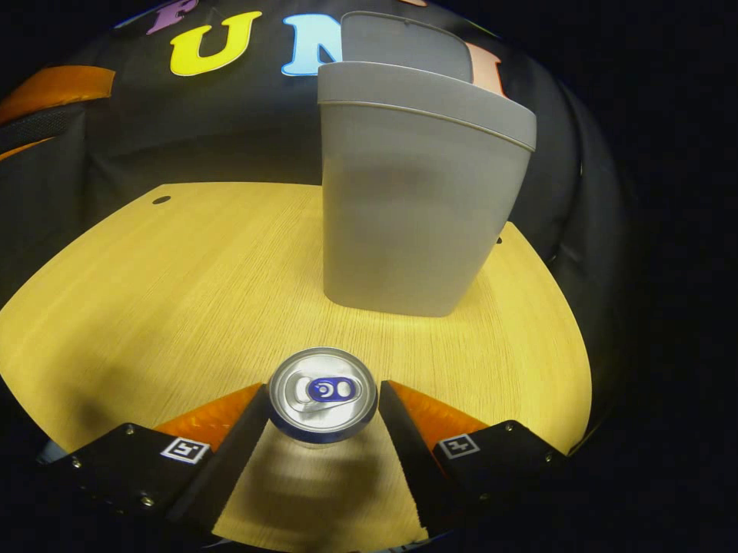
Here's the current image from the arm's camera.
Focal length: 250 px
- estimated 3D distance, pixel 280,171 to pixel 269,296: 0.46 m.
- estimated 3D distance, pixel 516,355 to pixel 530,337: 0.05 m.
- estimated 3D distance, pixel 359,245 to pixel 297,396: 0.14 m.
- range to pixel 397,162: 0.15 m.
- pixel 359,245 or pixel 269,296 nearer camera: Pixel 359,245.
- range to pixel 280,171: 0.55 m.
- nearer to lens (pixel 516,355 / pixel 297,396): Pixel 297,396.
